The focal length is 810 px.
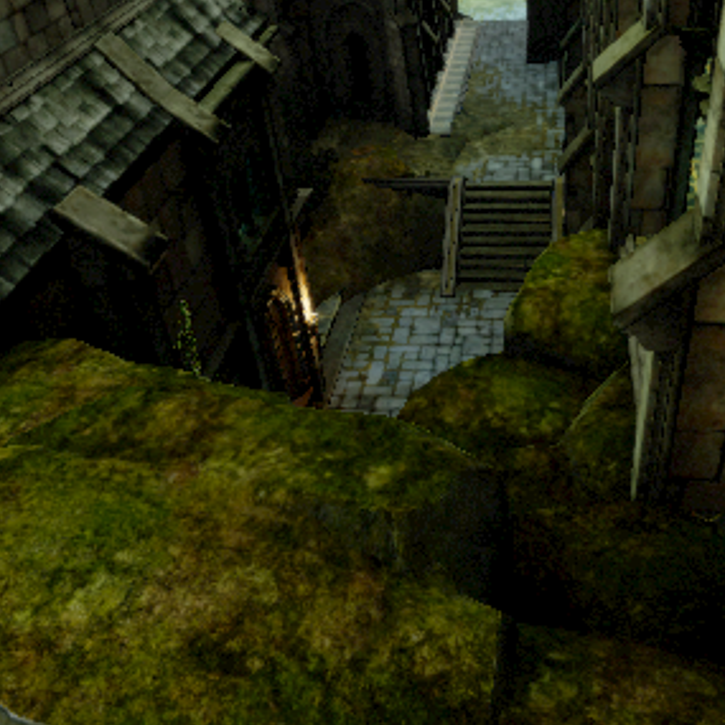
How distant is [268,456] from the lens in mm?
6173

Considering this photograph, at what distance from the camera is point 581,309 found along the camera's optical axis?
39.9ft

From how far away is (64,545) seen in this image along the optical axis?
558cm

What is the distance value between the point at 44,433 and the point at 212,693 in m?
3.04

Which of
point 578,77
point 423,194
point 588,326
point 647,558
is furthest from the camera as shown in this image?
point 423,194

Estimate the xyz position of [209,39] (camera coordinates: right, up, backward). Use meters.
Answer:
(-3.09, 6.79, -18.18)

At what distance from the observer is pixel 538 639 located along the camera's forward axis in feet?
18.3

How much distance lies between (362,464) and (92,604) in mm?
1985

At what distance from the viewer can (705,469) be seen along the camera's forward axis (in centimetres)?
793

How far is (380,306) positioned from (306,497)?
902 inches

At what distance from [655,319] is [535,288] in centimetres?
573

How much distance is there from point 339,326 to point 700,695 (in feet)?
75.8

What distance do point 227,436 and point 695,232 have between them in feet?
14.0

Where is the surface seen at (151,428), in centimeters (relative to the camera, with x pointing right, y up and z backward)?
(-163, -55, -672)

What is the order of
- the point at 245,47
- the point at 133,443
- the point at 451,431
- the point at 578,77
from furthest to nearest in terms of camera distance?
the point at 578,77
the point at 245,47
the point at 451,431
the point at 133,443

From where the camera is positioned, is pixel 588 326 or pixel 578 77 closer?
pixel 588 326

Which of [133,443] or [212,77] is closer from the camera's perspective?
[133,443]

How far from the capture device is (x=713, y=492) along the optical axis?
8.10 meters

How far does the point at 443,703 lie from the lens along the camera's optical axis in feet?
15.5

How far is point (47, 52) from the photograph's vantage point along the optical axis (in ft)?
46.7

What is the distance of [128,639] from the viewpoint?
4963mm

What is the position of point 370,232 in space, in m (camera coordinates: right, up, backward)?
(0.47, 4.71, -30.55)

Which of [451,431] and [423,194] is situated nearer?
[451,431]
